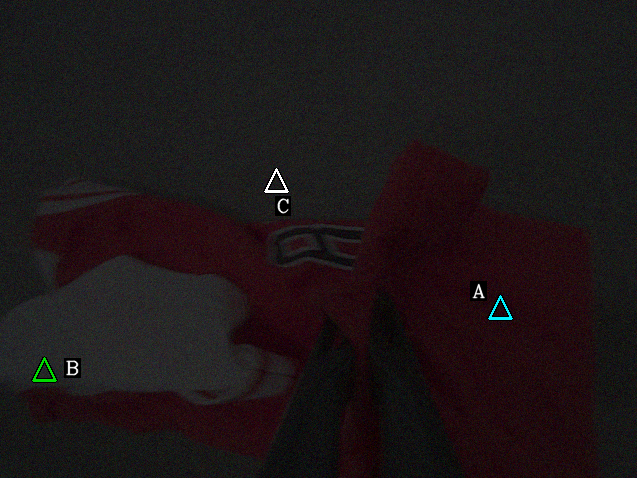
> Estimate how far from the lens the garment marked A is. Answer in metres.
Somewhere near 0.152 metres.
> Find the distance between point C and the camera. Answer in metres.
Depth: 0.213 metres.
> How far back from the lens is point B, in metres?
Its depth is about 0.164 metres.
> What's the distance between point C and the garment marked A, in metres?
Looks like 0.142 metres.
